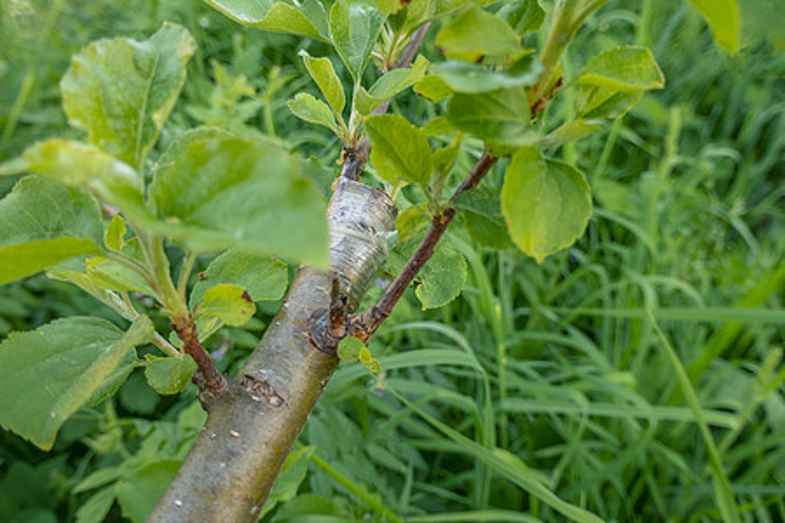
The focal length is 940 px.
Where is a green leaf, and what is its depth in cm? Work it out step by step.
Location: (239, 199)
Edge pixels: (156, 173), (327, 227)
Apparent size = sqrt((327 - 156)^2 + (227 - 173)^2) = 179 px
Physical size: about 4.6 cm
Depth = focal length * physical size / apparent size = 940 * 4.6 / 179 = 24.2 cm
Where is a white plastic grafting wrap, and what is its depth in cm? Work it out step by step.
Location: (360, 236)
Edge pixels: (353, 309), (361, 183)
Apparent size = sqrt((361 - 353)^2 + (309 - 183)^2) = 126 px
Physical size: about 4.7 cm
Depth = focal length * physical size / apparent size = 940 * 4.7 / 126 = 35.1 cm
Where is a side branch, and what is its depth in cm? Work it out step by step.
Location: (417, 258)
Edge pixels: (358, 337), (489, 156)
Apparent size = sqrt((489 - 358)^2 + (337 - 156)^2) = 223 px
Physical size: about 8.0 cm
Depth = focal length * physical size / apparent size = 940 * 8.0 / 223 = 33.7 cm
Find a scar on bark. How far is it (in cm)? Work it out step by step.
Location: (328, 321)
Edge pixels: (321, 351), (337, 276)
Apparent size = sqrt((337 - 321)^2 + (351 - 276)^2) = 77 px
Physical size: about 2.7 cm
Depth = focal length * physical size / apparent size = 940 * 2.7 / 77 = 33.0 cm
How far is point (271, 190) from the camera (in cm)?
23.5
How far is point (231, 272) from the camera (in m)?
0.343
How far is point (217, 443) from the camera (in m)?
0.311
